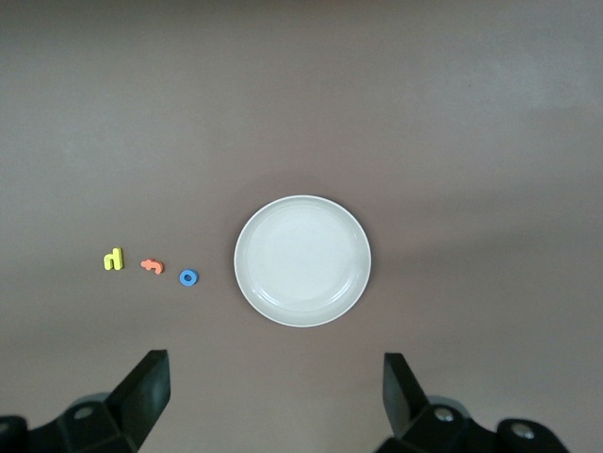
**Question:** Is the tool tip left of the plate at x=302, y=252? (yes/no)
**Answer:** Yes

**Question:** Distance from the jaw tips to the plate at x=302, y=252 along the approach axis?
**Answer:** That'd be 0.383 m.

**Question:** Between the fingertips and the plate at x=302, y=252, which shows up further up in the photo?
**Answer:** In the photo, the plate at x=302, y=252 appears further up.

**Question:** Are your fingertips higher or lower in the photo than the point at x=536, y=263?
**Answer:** The fingertips are lower in the photo.

